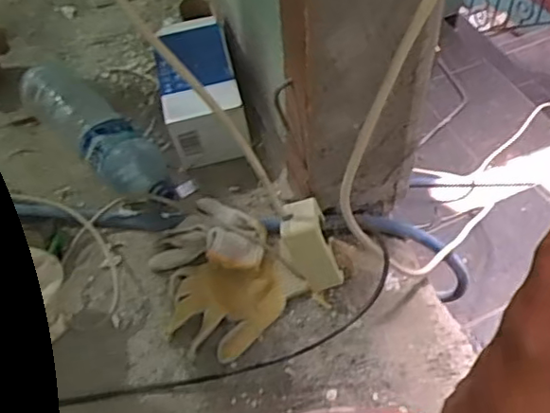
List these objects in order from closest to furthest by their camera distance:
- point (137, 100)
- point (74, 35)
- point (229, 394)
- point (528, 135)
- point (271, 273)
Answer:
point (229, 394), point (271, 273), point (137, 100), point (74, 35), point (528, 135)

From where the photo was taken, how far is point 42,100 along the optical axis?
0.865 metres

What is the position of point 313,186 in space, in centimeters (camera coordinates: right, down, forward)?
(4.7, -2.4, 70.8)

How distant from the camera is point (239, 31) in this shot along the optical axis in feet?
2.752

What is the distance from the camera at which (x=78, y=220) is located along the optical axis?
31.51 inches

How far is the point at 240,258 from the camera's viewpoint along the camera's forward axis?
0.737 metres

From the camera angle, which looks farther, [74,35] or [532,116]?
[532,116]

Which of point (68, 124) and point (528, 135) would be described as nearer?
point (68, 124)

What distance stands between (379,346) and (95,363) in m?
0.331

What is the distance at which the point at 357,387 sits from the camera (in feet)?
2.176

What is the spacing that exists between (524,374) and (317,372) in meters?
0.393

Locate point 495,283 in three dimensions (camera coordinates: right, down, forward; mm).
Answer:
(416, 146, 1113)

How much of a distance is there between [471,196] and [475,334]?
750 mm

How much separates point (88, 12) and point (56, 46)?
9.9cm

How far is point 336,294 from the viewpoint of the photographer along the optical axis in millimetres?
735

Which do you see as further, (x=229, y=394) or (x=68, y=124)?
(x=68, y=124)

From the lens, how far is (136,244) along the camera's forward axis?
2.569 ft

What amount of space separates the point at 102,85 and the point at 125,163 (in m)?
0.228

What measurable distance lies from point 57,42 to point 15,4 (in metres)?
0.174

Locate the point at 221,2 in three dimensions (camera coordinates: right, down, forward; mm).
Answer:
(-79, -305, 880)

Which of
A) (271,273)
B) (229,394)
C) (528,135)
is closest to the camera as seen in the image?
(229,394)

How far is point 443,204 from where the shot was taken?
151.5cm

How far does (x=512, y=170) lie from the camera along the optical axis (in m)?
1.540
